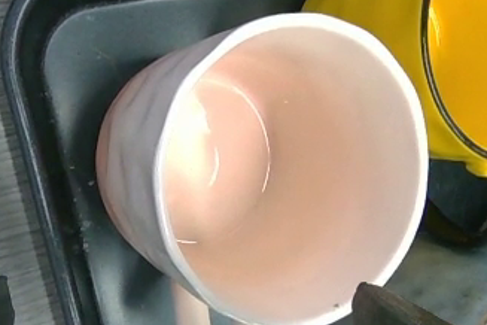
[request] Distance from the jaw tips to the tray at <107, 6> along the approach axis (cm)? Return JSON.
[reply] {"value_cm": 12.1}
[request] How far left/right must the TCP travel to sit in line with the tray at <107, 6> (cm)? Return JSON. Count right as positive.
[reply] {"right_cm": -2.9}
